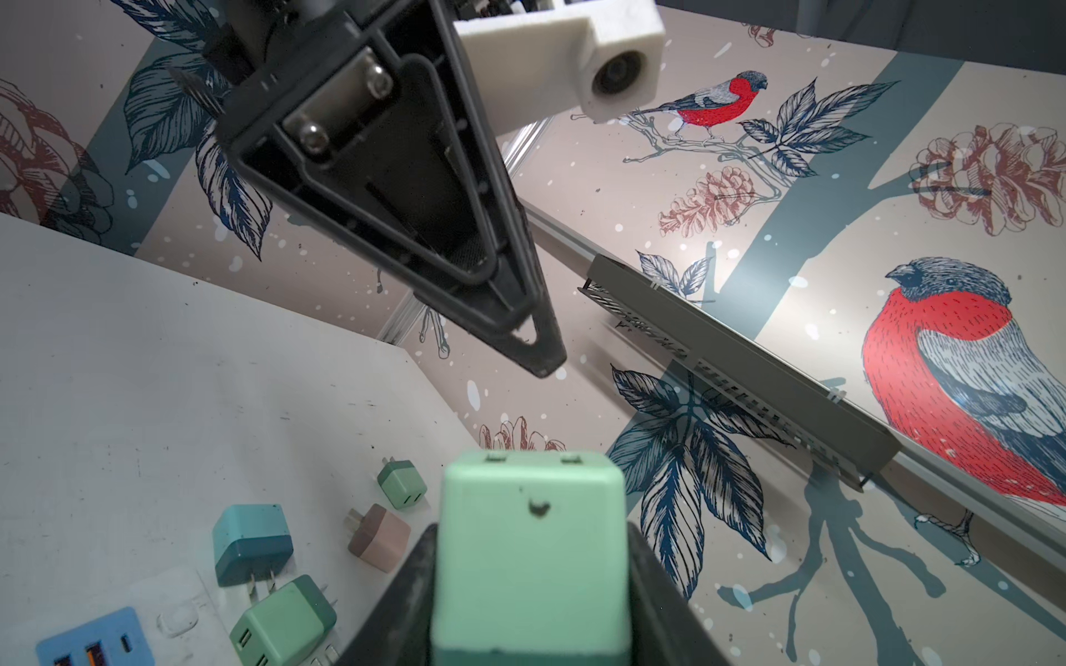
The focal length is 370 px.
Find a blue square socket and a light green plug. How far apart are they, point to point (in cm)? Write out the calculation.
Blue square socket: at (250, 535), depth ≈ 26.8 cm
Light green plug: at (531, 598), depth ≈ 7.4 cm
Gap in the image plane ≈ 22.1 cm
Depth gap = 26.8 − 7.4 = 19.4 cm
Distance = √(gap in the image plane² + depth gap²) = √(22.1² + 19.4²) = 29.4 cm
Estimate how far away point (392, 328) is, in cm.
91.7
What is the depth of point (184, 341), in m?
0.425
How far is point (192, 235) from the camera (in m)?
0.581
